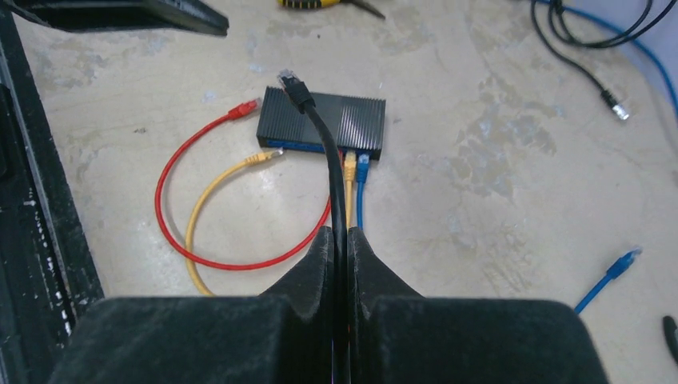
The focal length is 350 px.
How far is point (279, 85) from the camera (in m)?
0.433
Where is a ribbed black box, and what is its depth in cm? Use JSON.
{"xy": [354, 115], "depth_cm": 39.3}
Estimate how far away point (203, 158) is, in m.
0.399
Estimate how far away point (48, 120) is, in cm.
40.7
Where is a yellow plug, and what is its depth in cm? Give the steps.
Location: (262, 156)
Endpoints: (245, 162), (283, 151)
Size in pixels = √((283 − 245)² + (162 − 151)²) = 40 px
Physical size ≈ 4.4 cm
Depth = focal length × physical size ÷ size in pixels = 350 × 4.4 ÷ 40 = 38.5 cm
